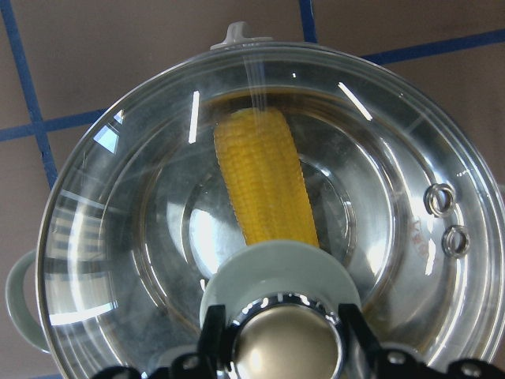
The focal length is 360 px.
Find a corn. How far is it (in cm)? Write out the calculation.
Pixel: (256, 154)
Edges: (228, 191), (301, 172)
Size in pixels = √((301 − 228)² + (191 − 172)²) = 75 px
Real size ≈ 4.9 cm
Distance from the camera = focal length × real size / size in pixels = 360 × 4.9 / 75 = 23.5 cm
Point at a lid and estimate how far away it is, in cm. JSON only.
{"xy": [140, 227], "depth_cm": 23.6}
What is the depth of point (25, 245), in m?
0.334
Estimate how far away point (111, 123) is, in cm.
17.9
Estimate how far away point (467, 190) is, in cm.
19.2
